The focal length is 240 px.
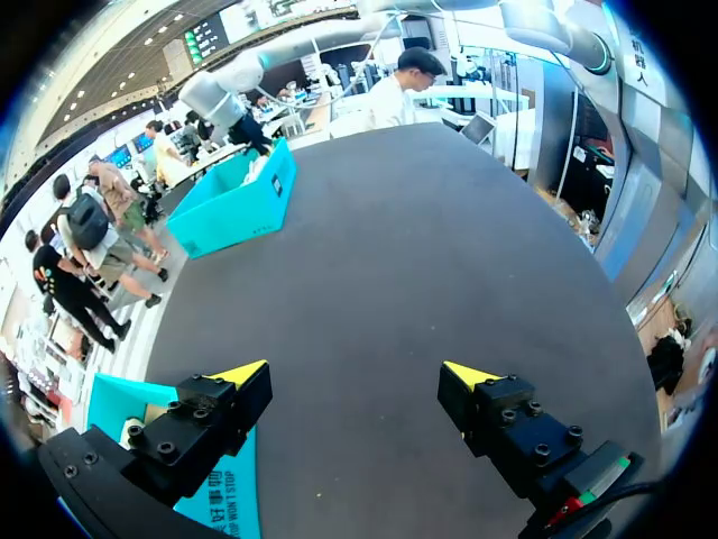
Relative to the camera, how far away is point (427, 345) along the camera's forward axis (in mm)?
290

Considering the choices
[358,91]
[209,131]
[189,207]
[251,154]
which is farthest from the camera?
[358,91]

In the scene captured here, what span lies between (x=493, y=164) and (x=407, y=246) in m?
0.440

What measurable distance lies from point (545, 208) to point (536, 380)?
0.404m

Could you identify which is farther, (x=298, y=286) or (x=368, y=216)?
(x=368, y=216)

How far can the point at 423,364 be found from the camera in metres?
0.274

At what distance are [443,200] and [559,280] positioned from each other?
0.975 ft

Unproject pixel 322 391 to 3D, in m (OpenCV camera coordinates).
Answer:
(-0.044, 0.149, 0.277)

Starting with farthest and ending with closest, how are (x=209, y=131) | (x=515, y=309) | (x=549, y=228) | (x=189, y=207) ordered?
(x=209, y=131) > (x=189, y=207) > (x=549, y=228) > (x=515, y=309)

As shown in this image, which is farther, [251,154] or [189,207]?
[251,154]

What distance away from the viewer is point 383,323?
32.5 cm

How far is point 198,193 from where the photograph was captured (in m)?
0.603

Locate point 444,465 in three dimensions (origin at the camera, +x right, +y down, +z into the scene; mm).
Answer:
(98, 210, 186)

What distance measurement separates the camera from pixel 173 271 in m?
2.040

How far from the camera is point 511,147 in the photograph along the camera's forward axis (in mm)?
1486

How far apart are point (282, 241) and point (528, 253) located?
499 millimetres

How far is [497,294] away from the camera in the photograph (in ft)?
1.017

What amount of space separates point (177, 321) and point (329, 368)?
1.264 feet

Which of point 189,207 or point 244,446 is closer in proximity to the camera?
point 244,446

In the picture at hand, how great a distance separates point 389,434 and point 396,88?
137.4 centimetres

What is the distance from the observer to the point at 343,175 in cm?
65.2

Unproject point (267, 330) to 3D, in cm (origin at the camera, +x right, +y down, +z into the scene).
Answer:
(-14.3, 8.9, 35.7)

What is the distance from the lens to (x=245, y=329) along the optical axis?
1.201 ft
